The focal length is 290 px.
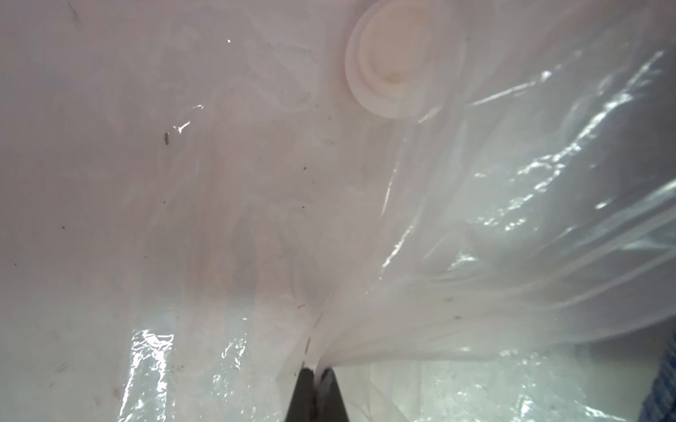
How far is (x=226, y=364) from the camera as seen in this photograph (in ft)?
0.484

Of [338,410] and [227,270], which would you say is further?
[227,270]

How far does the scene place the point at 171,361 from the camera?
14.6 centimetres

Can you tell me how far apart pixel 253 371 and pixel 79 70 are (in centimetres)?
18.3

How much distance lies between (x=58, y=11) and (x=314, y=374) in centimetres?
22.3

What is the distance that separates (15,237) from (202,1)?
16.2 cm

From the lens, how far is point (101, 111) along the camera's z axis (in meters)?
0.151

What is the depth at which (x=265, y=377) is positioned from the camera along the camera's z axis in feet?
0.486

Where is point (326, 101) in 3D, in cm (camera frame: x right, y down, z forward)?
(-0.7, -5.3, 15.4)

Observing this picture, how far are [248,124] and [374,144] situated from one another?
0.067 meters

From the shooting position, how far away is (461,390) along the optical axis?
148 mm

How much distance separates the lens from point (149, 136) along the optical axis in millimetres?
151

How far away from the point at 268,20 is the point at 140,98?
8.0cm

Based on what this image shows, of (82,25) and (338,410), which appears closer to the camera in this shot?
(338,410)

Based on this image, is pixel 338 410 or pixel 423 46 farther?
pixel 423 46

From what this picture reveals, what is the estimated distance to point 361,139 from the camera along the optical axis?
0.505ft

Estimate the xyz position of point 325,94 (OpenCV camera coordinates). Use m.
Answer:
(-0.007, -0.056, 0.154)

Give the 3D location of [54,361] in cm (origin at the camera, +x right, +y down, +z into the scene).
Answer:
(-15.8, 7.9, 14.4)

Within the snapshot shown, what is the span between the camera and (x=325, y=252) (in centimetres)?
15.1

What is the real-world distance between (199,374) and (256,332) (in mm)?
38

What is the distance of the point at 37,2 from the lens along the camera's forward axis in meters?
0.152
